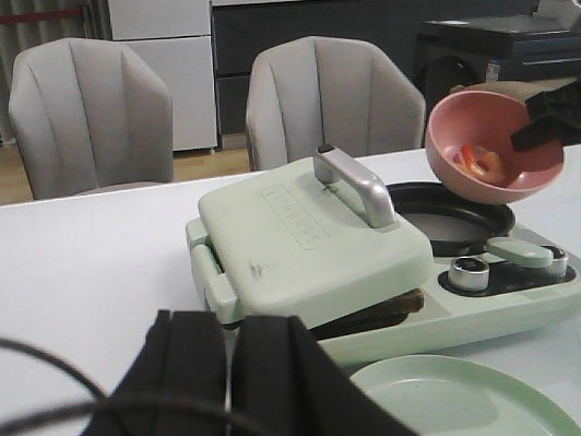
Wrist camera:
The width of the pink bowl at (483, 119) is 13cm.
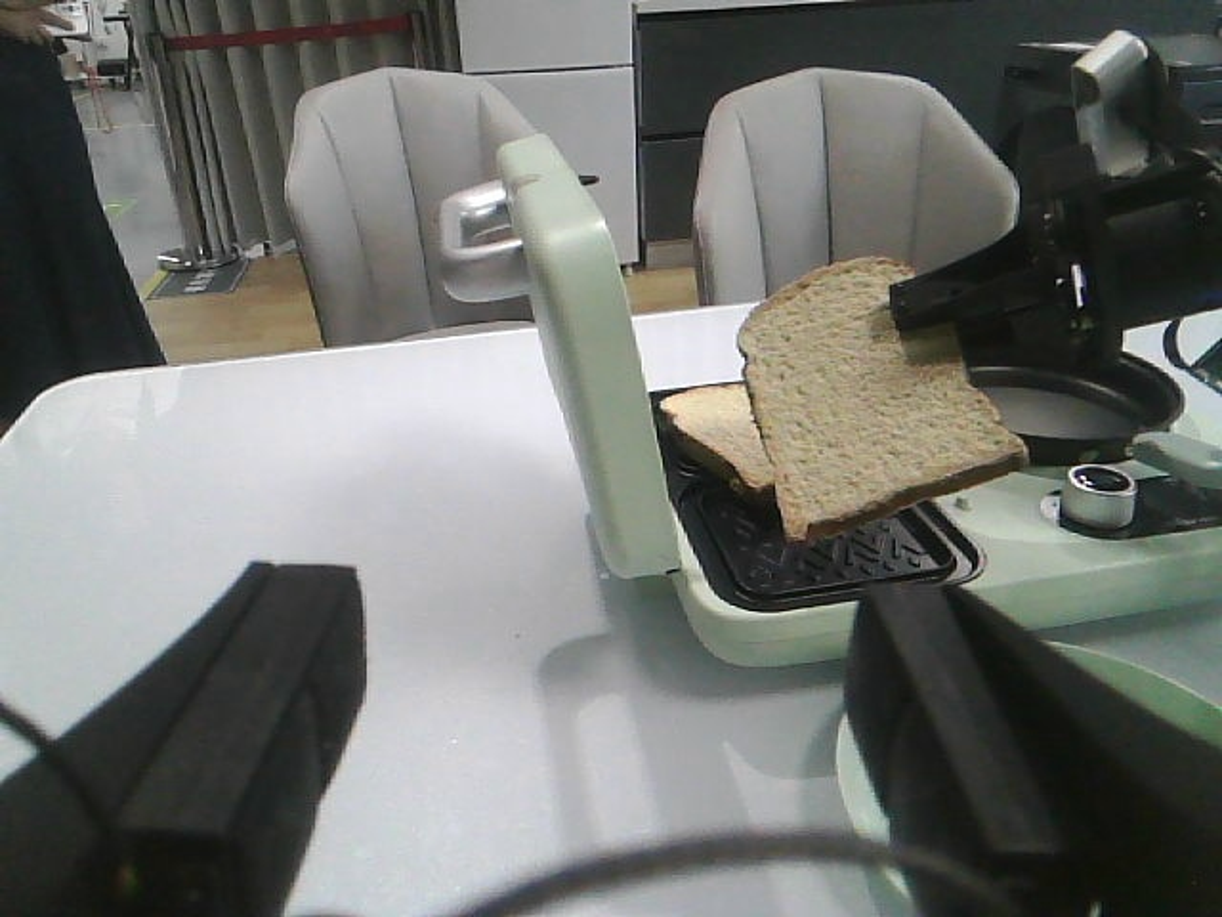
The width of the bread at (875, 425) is 10cm.
